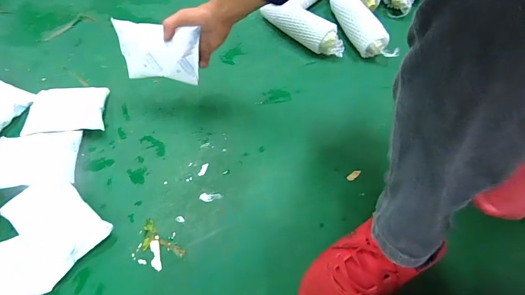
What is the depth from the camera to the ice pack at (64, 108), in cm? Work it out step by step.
Opposite edges: (20, 134), (109, 90)
True size across the line of sight ≈ 21.1 cm
Size in pixels = √((109 − 20)² + (134 − 90)²) = 99 px
Focal length ≈ 310 px
Distance from the camera = focal length × true size / size in pixels = 310 × 21.1 / 99 = 66.1 cm
